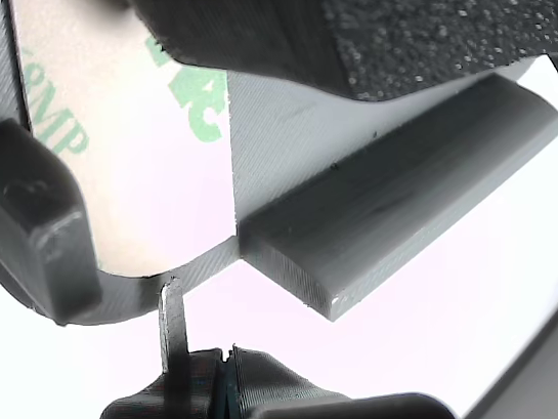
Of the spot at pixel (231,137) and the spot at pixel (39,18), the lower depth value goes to the spot at pixel (39,18).
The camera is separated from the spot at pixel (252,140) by 11.0 centimeters.
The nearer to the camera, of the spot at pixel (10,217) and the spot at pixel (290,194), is the spot at pixel (10,217).
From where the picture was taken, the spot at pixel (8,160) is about 6.7 centimeters away.
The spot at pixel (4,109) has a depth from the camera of 7.4 centimeters.
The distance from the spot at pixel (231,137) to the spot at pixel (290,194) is 2.2 centimeters.
